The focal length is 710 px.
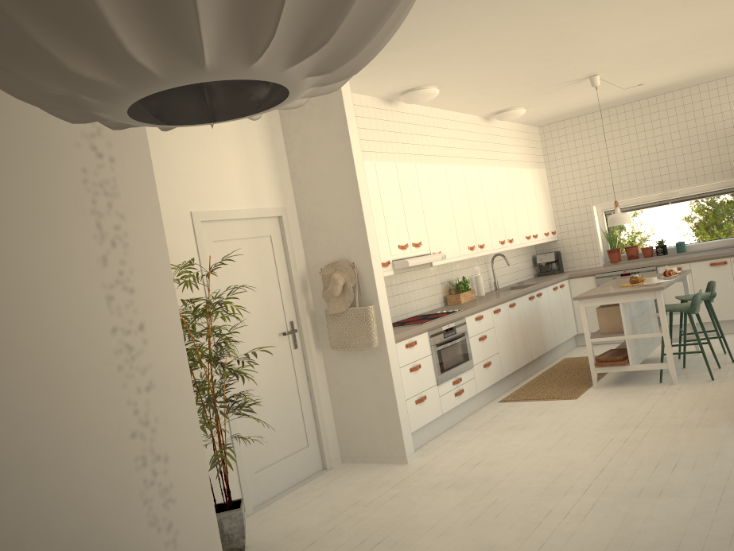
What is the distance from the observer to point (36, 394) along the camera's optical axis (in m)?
1.77

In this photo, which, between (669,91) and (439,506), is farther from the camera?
(669,91)

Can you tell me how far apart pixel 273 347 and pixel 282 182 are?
127cm

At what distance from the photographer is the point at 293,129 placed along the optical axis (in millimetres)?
5421

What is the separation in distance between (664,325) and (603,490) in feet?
8.38

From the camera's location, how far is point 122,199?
6.76ft

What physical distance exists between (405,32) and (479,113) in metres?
3.35

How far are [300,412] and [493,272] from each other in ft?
12.1

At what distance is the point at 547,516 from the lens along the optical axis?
12.4 ft

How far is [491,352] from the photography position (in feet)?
22.0

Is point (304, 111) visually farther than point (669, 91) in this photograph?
No

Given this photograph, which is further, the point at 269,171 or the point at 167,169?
the point at 269,171

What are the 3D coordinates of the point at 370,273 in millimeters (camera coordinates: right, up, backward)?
(29, 12, -5176)

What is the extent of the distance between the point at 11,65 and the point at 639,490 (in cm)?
401

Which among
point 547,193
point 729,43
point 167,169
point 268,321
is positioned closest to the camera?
point 167,169

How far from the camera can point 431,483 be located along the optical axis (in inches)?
183

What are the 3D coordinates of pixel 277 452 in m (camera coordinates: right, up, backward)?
(-0.63, -1.26, -5.01)

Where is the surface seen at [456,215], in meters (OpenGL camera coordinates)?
(0.89, 0.59, -7.01)

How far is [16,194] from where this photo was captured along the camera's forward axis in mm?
1800

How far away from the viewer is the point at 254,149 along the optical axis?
204 inches

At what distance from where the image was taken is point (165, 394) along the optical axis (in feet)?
6.87

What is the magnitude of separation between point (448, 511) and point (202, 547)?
7.42 ft

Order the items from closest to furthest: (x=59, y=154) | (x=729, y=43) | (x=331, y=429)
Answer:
(x=59, y=154)
(x=331, y=429)
(x=729, y=43)
